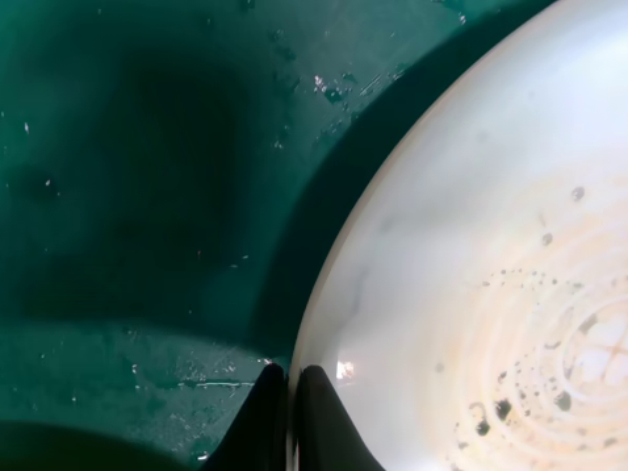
> From the gripper's perspective, how far above or below its aim is the light blue plate near (528, 195)?
a. up by 34 mm
b. down by 34 mm
a. up by 34 mm
> what's the side-to-side gap from the fingers to the light blue plate near (528, 195)
a. left by 60 mm
b. right by 60 mm
b. right by 60 mm
> Report the distance the light blue plate near (528, 195) lies ahead of the fingertips along the gripper's heading.
a. 30 mm
b. 70 mm
c. 46 mm
d. 20 mm
a. 30 mm
> Could you work out the full three-part move from my fingertips to the tray near (514, 234)?
a. right by 58 mm, up by 24 mm, forward by 28 mm
b. left by 58 mm, down by 24 mm, forward by 28 mm
c. right by 58 mm, down by 24 mm, forward by 28 mm
d. left by 58 mm, up by 24 mm, forward by 28 mm
a. right by 58 mm, up by 24 mm, forward by 28 mm
